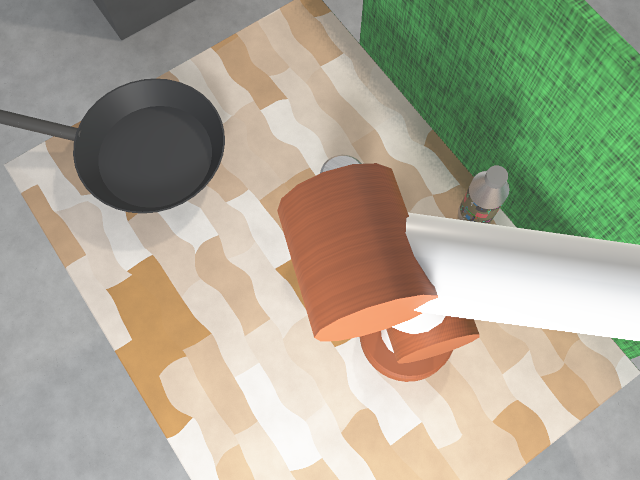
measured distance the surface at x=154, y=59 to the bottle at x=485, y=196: 1484 mm.
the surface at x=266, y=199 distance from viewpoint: 1073 mm.
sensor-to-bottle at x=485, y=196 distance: 955 mm.
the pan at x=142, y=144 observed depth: 1103 mm.
